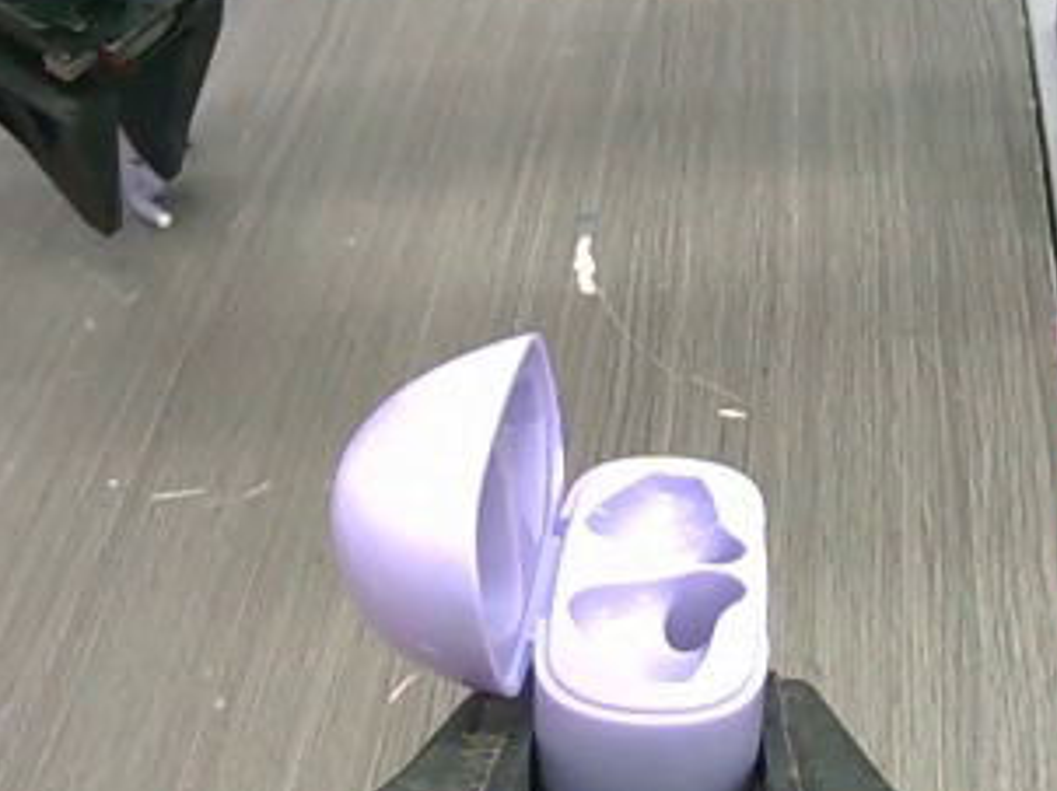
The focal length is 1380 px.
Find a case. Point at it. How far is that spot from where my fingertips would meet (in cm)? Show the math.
Where the fingertips would meet: at (637, 696), depth ≈ 14.9 cm
Case: at (614, 589), depth ≈ 12.8 cm
Ahead = object depth − fingertip depth = 12.8 − 14.9 = -2.1 cm
Right of the fingertips ≈ -0.2 cm
Down from the fingertips ≈ -1.2 cm
Straight-line distance = √(ahead² + right² + down²) = √((-2.1)² + (-0.2)² + (-1.2)²) = 2.4 cm
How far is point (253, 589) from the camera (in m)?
0.386
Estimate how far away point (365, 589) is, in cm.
12.0
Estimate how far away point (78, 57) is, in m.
0.422
